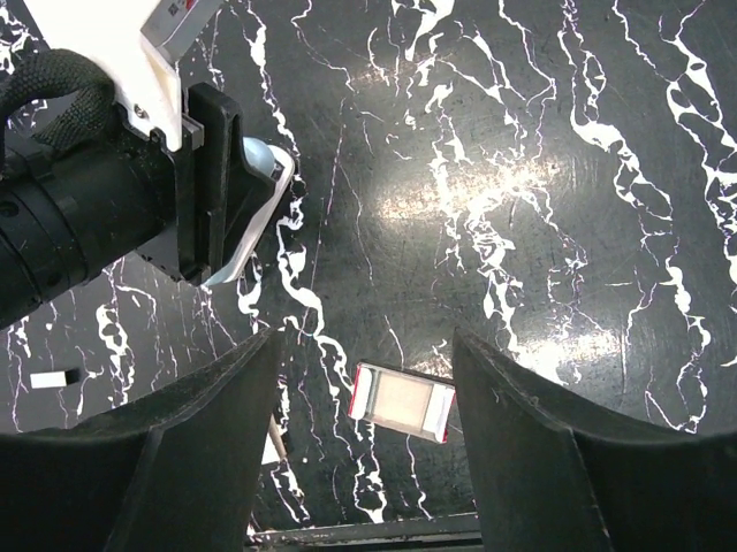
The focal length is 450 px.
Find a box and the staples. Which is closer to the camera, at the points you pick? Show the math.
Box: pixel (402, 403), depth ≈ 31.5 cm
Staples: pixel (52, 377), depth ≈ 37.6 cm
Comparison: 31.5 < 37.6
Answer: box
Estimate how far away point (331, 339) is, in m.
0.327
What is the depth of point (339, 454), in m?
0.332
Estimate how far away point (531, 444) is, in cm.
7.8
